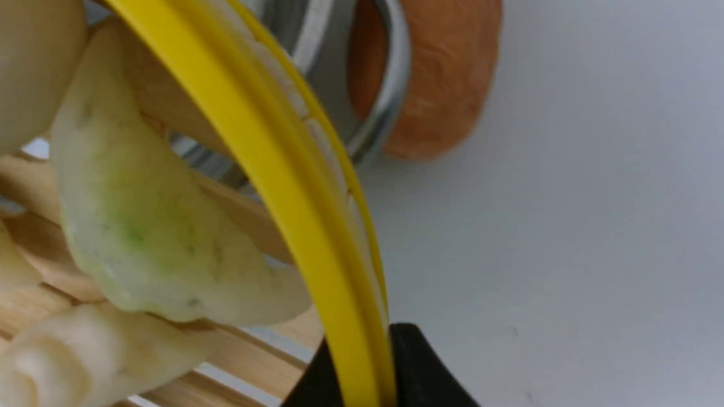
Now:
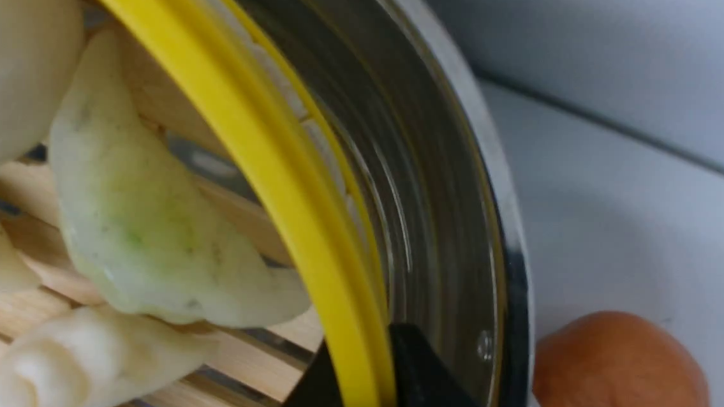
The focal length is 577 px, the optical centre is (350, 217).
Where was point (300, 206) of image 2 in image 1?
moved
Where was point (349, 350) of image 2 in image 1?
moved
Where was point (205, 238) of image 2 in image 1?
moved
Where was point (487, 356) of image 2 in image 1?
out of view
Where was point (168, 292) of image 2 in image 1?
moved
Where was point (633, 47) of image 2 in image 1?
out of view
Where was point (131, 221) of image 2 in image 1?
moved
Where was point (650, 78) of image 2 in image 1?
out of view
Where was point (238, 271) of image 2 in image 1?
moved
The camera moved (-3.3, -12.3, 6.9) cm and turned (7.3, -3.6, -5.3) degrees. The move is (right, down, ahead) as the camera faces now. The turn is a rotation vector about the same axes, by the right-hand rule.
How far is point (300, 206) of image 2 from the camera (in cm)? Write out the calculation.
In image 1: it moved, so can't triangulate
Depth by eye ≈ 7.2 cm
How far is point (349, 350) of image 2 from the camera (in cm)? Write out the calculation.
In image 1: it moved, so can't triangulate
Depth by eye ≈ 7.9 cm
